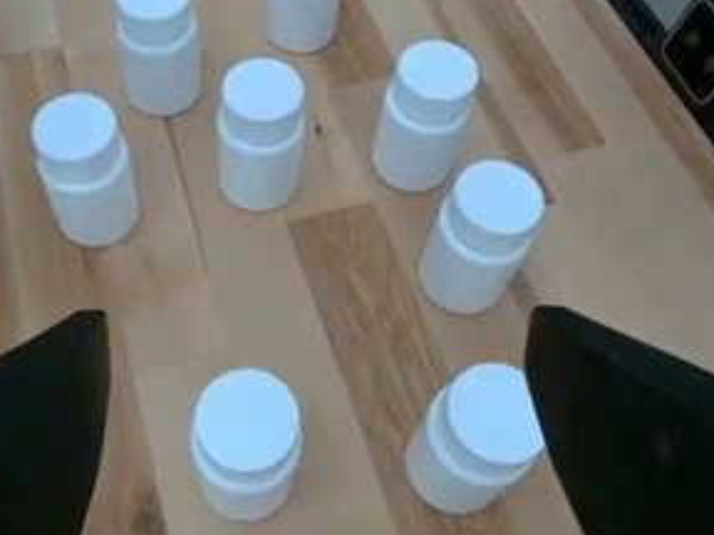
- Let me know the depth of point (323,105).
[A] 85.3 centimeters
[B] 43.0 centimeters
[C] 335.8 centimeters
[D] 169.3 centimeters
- [B]
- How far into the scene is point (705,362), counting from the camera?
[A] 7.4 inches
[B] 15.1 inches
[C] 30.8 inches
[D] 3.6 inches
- [B]
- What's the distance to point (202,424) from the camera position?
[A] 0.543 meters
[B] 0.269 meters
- [B]
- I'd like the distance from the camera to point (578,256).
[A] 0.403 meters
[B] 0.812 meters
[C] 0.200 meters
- [A]
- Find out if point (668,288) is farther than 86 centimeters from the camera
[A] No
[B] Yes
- [A]
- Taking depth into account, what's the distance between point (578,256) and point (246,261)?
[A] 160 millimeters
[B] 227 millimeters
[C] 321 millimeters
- [A]
